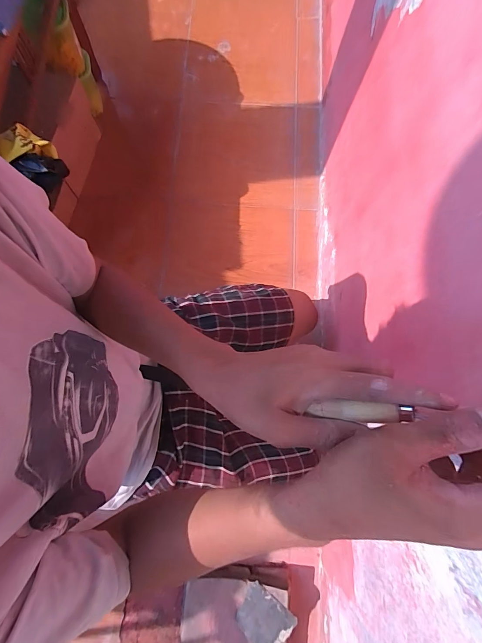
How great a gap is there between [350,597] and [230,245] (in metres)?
0.893

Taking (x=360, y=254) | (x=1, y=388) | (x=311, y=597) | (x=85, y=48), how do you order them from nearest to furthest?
1. (x=1, y=388)
2. (x=360, y=254)
3. (x=311, y=597)
4. (x=85, y=48)

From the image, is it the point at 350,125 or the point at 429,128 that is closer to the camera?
the point at 429,128

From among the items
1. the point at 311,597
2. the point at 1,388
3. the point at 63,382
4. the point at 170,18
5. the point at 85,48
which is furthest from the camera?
the point at 170,18

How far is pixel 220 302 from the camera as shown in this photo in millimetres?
684

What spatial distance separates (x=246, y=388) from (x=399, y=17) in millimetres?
742

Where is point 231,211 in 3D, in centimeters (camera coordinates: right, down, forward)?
(-3.6, -36.1, 107.1)

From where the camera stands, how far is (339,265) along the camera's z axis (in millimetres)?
820

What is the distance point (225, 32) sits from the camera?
1358 mm

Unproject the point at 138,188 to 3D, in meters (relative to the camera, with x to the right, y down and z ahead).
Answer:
(-0.358, -0.461, 1.108)

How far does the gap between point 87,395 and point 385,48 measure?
0.812 m

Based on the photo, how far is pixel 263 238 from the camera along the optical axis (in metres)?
1.048

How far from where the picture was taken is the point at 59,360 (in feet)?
1.012

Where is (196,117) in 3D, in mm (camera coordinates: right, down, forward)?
(-167, -748, 1184)

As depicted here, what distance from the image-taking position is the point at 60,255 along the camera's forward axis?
300 mm

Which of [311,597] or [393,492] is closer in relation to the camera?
[393,492]

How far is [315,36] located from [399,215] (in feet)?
3.918

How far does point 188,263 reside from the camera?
1011 millimetres

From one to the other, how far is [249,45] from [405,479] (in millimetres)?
1696

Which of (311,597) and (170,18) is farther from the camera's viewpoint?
(170,18)

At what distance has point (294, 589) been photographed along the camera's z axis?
2.679ft

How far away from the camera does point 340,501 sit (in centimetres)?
20.5

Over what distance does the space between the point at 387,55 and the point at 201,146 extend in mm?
684
